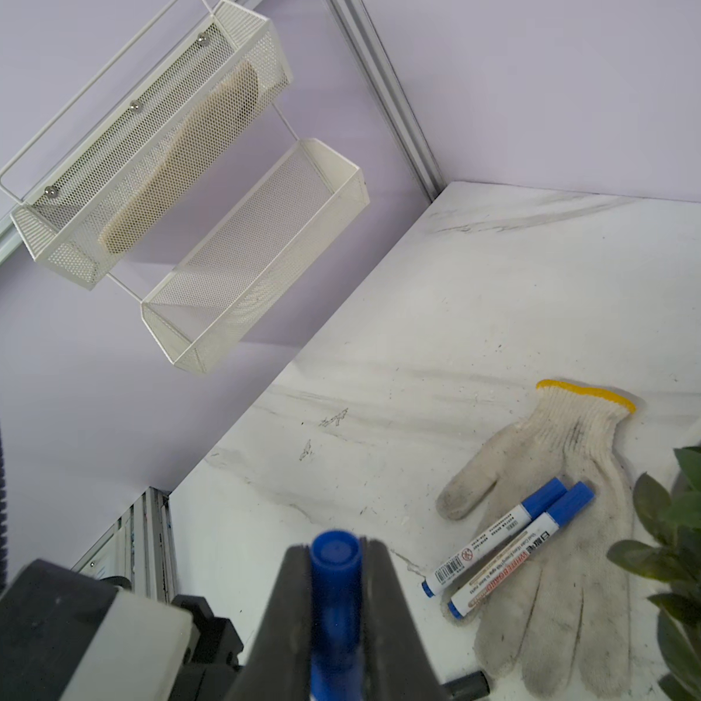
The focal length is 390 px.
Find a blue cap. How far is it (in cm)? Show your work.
Location: (551, 492)
Edges: (527, 511), (562, 484)
Size in pixels = √((562 - 527)² + (511 - 484)²) = 44 px
Physical size ≈ 3.4 cm
Depth = focal length × physical size / size in pixels = 390 × 3.4 / 44 = 30.1 cm
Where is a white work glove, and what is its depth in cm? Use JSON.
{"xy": [555, 614], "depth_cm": 27.4}
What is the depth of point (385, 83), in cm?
60.7
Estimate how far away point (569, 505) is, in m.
0.297
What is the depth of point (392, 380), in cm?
50.3
